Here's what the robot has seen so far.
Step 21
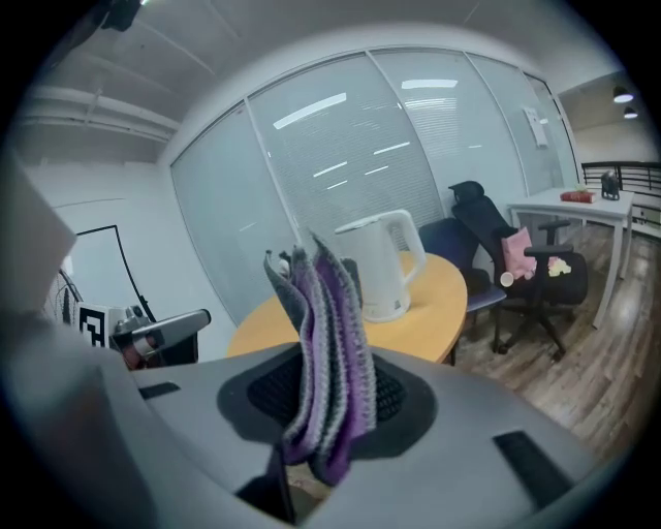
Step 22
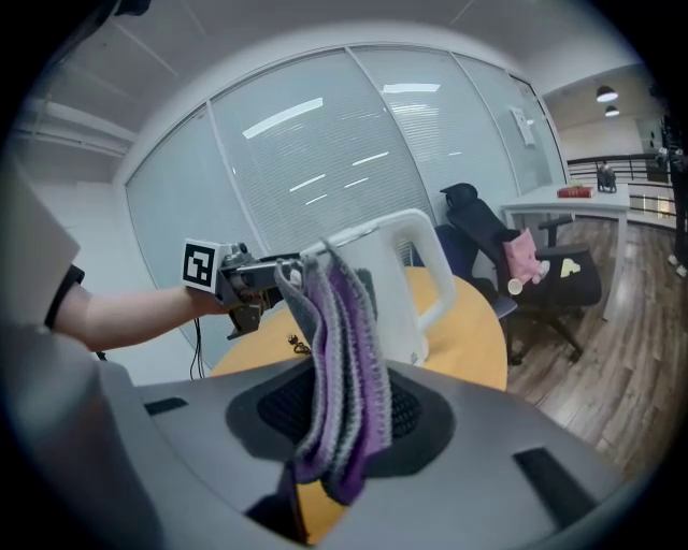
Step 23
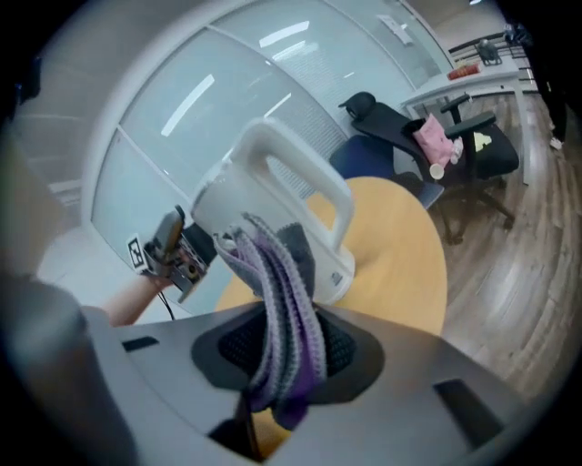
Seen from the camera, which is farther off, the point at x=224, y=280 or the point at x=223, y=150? The point at x=224, y=280.
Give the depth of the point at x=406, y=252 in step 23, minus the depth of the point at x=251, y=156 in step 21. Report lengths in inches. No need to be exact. -32 inches.
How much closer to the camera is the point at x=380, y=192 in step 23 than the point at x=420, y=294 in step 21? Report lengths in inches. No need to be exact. 4 inches.
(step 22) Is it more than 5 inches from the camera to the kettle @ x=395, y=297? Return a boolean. True
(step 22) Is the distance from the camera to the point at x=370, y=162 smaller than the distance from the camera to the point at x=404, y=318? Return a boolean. False
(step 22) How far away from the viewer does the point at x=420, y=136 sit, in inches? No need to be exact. Approximately 33 inches.
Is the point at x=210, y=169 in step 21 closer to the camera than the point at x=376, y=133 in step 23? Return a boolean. False
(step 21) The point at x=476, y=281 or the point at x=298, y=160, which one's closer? The point at x=476, y=281.
